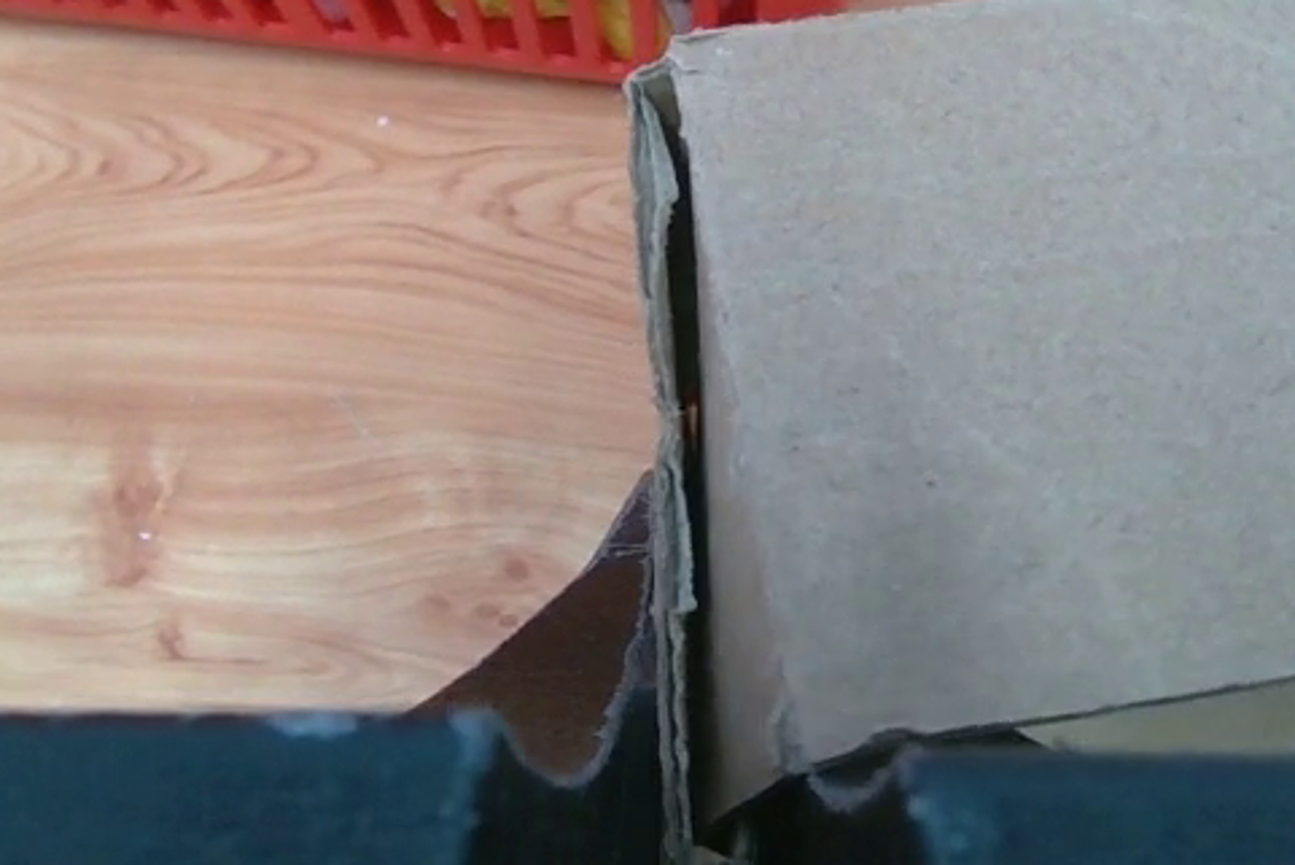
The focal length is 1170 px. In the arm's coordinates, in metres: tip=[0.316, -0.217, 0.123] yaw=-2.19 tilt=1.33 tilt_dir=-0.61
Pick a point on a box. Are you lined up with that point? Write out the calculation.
Box: pixel (1247, 311)
Going straight down, the gripper lands at: (707, 500)
Gap right in the image ~ 0.044 m
Gap up in the image ~ -0.007 m (measured in the arm's xy plane; from this camera angle, the point appears above the landing spot)
Image right, in the arm's axes = (cos(yaw), sin(yaw)) = (cos(-2.19), sin(-2.19)) = (-0.580, -0.814)
Image up, in the arm's axes = (-sin(yaw), cos(yaw)) = (0.814, -0.580)
Move = gap right * image right + gap up * image up = 0.044 * (-0.580, -0.814) + (-0.007) * (0.814, -0.580) = (-0.031, -0.032) m
Goal = tip + move = (0.316, -0.217) + (-0.031, -0.032) = (0.285, -0.249) m
Distance to move = sqrt((-0.031)**2 + (-0.032)**2) = 0.045 m
Lined up (within 0.02 m)? 0.045 >= 0.02, so no
